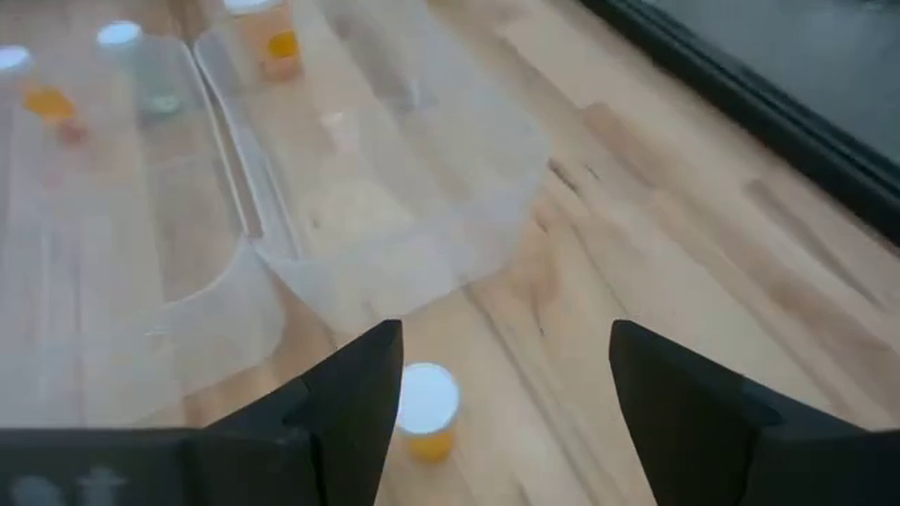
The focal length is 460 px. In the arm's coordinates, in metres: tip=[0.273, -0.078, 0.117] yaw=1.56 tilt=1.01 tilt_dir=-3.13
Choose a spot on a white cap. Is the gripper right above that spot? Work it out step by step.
White cap: at (429, 388)
Where the gripper would land: (484, 459)
Gap right in the picture ≈ -0.021 m
Gap up in the picture ≈ 0.011 m
Picture right, in the arm's axes = (cos(yaw), sin(yaw)) = (cos(1.56), sin(1.56)) = (0.011, 1.000)
Picture up, in the arm's axes = (-sin(yaw), cos(yaw)) = (-1.000, 0.011)
Move = gap right × picture right + gap up × picture up = -0.021 × (0.011, 1.000) + 0.011 × (-1.000, 0.011) = (-0.011, -0.021) m
New position = tip + move = (0.273, -0.078) + (-0.011, -0.021) = (0.262, -0.099) m
Length of the move = √((-0.011)² + (-0.021)²) = 0.024 m
Lined up (within 0.02 m)? 0.024 ≥ 0.02, so no
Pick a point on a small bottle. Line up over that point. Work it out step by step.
Small bottle: at (267, 27)
Where the gripper would land: (484, 459)
Gap right in the picture ≈ -0.156 m
Gap up in the picture ≈ 0.297 m
Picture right, in the arm's axes = (cos(yaw), sin(yaw)) = (cos(1.56), sin(1.56)) = (0.011, 1.000)
Picture up, in the arm's axes = (-sin(yaw), cos(yaw)) = (-1.000, 0.011)
Move = gap right × picture right + gap up × picture up = -0.156 × (0.011, 1.000) + 0.297 × (-1.000, 0.011) = (-0.299, -0.153) m
New position = tip + move = (0.273, -0.078) + (-0.299, -0.153) = (-0.026, -0.231) m
Length of the move = √((-0.299)² + (-0.153)²) = 0.336 m
Lined up to begin with (within 0.02 m)? 0.336 ≥ 0.02, so no
